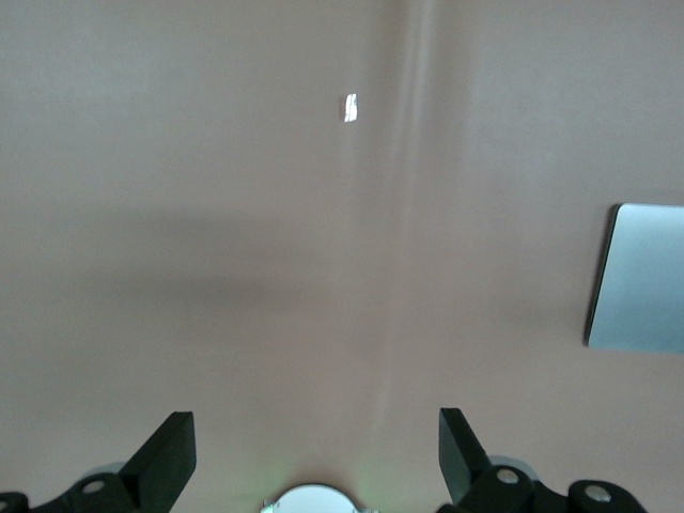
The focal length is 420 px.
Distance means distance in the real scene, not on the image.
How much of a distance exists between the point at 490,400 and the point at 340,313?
267 millimetres

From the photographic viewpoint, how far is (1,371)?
63.8cm

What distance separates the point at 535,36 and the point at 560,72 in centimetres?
5.2

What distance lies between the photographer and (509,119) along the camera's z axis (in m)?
0.520

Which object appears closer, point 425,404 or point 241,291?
point 241,291

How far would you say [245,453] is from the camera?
66.6cm

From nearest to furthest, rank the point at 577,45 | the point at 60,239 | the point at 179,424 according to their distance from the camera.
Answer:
the point at 179,424 < the point at 577,45 < the point at 60,239

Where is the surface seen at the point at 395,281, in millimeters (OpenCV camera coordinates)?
(71, 29, 581)

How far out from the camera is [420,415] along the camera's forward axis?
2.091 ft

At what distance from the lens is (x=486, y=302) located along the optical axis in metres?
0.586

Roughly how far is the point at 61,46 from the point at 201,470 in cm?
64.7

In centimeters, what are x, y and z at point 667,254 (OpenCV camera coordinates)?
(43.6, -0.9, 55.5)

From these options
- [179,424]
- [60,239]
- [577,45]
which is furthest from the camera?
[60,239]

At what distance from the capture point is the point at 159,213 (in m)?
0.565

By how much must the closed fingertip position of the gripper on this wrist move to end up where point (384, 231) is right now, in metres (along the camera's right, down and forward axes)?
(0.063, -0.103, 0.399)

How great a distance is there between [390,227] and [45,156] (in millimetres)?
472

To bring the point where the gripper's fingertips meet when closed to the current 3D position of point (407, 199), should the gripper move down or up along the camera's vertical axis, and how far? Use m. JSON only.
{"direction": "up", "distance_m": 0.144}

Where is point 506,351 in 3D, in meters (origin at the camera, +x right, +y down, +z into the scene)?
(0.236, 0.132, 0.605)

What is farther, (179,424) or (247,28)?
(247,28)

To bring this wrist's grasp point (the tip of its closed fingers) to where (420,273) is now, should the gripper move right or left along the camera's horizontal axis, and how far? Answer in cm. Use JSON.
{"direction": "right", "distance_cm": 11.5}

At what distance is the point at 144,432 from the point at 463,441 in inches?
26.87

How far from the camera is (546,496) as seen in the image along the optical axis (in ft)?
0.337

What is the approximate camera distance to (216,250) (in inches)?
22.70

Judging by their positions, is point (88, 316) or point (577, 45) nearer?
point (577, 45)

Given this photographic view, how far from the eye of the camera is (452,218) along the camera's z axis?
55.5cm

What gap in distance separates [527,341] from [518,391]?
0.273ft

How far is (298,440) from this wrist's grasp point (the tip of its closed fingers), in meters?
0.544
